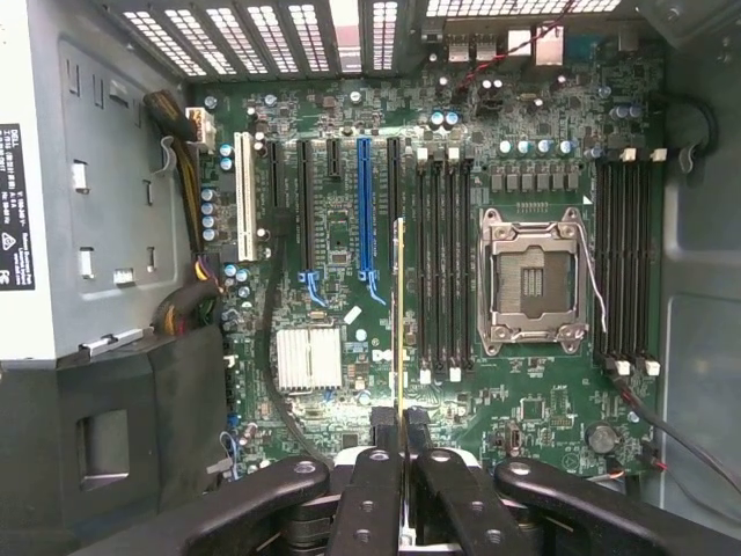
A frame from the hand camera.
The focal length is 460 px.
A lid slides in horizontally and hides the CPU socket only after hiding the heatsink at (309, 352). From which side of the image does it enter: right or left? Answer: left
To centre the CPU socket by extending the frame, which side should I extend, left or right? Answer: right
